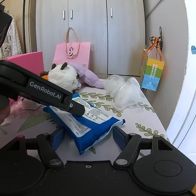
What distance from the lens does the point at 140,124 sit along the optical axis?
0.180 meters

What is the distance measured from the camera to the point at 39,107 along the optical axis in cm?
21.9

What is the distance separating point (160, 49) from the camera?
0.581 m

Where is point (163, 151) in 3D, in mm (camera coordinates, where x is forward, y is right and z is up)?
(61, 46, -36)

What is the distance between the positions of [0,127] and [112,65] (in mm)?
992

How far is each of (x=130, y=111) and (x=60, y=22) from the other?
1050mm

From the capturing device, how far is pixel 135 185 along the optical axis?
0.126 feet

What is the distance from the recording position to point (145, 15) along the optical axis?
2.642ft

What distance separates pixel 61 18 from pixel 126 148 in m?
1.141

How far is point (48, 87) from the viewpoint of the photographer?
10.2cm

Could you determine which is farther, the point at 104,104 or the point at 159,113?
the point at 159,113

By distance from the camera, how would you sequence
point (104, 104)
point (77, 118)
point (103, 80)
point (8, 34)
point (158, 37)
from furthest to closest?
1. point (8, 34)
2. point (158, 37)
3. point (103, 80)
4. point (104, 104)
5. point (77, 118)

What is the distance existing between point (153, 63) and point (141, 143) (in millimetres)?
596

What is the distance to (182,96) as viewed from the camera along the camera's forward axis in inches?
15.88

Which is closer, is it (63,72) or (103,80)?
(63,72)

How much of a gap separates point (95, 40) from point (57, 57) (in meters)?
0.367

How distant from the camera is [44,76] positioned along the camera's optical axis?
11.82 inches

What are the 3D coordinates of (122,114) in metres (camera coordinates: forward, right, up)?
(0.207, 0.047, -0.030)

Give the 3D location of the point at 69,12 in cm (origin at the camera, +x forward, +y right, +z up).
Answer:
(79.1, -24.2, 80.5)

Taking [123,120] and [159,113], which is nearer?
[123,120]

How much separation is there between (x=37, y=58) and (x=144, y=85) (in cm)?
59.1

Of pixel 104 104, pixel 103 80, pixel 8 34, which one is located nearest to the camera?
pixel 104 104

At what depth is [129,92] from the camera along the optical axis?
8.78 inches
